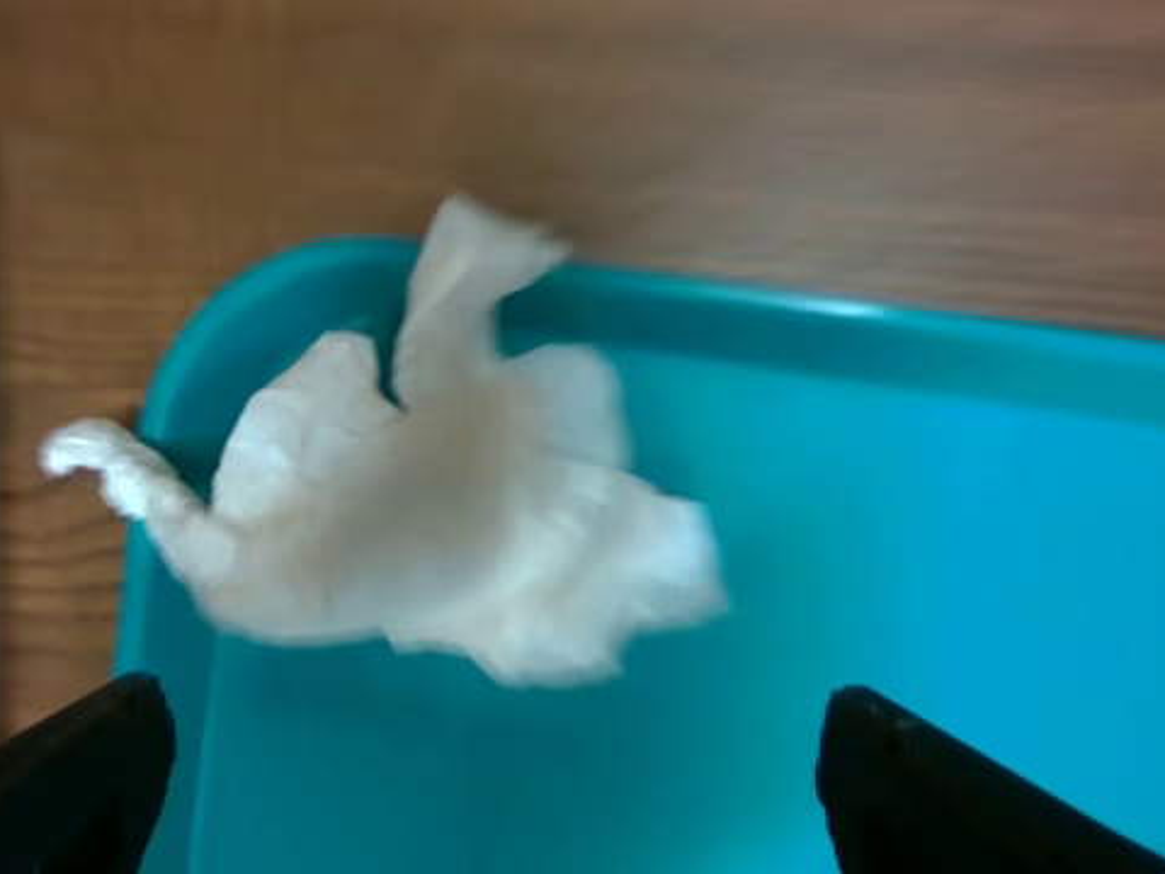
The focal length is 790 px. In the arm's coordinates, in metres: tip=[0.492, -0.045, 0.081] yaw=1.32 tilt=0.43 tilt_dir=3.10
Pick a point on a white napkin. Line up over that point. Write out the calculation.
White napkin: pixel (438, 523)
Going straight down, the gripper lands at: (520, 601)
Offset right in the image ≈ -0.014 m
Offset up in the image ≈ 0.017 m
Image right, in the arm's axes = (cos(yaw), sin(yaw)) = (cos(1.32), sin(1.32)) = (0.248, 0.969)
Image up, in the arm's axes = (-sin(yaw), cos(yaw)) = (-0.969, 0.248)
Move = offset right × image right + offset up × image up = -0.014 × (0.248, 0.969) + 0.017 × (-0.969, 0.248) = (-0.020, -0.009) m
Goal = tip + move = (0.492, -0.045) + (-0.020, -0.009) = (0.472, -0.054) m
Distance to move = √((-0.020)² + (-0.009)²) = 0.022 m
Lined up already (within 0.02 m)? 0.022 ≥ 0.02, so no
